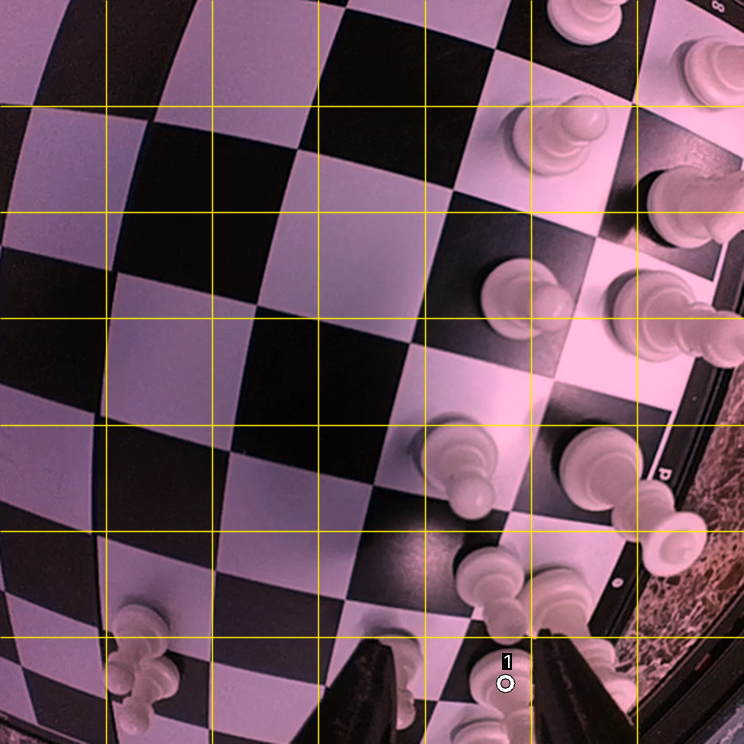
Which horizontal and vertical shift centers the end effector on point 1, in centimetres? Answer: 1.1 centimetres to the right and 3.4 centimetres down
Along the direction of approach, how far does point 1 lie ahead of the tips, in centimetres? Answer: ~1.6 centimetres
